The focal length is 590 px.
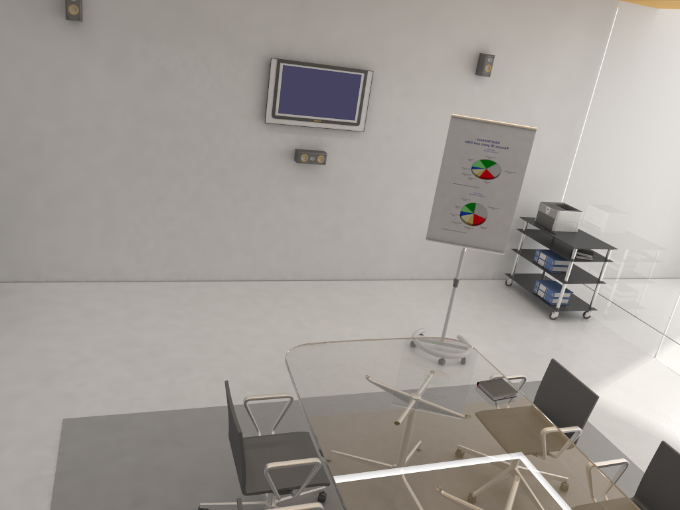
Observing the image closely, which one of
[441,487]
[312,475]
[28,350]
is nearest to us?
[441,487]

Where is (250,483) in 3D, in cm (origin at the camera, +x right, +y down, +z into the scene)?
(-45, 114, 293)

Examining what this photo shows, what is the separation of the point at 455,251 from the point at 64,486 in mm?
4804

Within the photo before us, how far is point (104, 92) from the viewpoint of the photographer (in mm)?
5053

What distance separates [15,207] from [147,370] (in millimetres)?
2043

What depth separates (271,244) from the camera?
20.0 feet

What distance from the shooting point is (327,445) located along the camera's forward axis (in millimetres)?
2830

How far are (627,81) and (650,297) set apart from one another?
2.27 meters

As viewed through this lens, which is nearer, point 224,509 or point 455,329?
point 224,509

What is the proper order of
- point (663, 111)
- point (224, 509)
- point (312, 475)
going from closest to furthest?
point (312, 475) < point (224, 509) < point (663, 111)

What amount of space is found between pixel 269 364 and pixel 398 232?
2442mm

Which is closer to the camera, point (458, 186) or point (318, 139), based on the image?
point (458, 186)

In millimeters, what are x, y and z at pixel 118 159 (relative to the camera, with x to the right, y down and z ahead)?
(-1993, -858, 5300)

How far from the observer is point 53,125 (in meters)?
5.02

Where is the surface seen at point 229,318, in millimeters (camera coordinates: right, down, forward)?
(-1007, 578, 5364)

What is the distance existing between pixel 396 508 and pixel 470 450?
1.98 ft

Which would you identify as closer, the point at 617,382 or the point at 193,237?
the point at 617,382

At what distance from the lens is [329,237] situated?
629 centimetres

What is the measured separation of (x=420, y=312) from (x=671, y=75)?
3.35 meters

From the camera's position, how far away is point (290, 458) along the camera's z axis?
3139mm

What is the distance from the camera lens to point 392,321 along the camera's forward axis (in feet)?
19.0

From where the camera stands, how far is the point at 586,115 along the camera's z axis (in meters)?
6.74

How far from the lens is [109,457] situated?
354cm
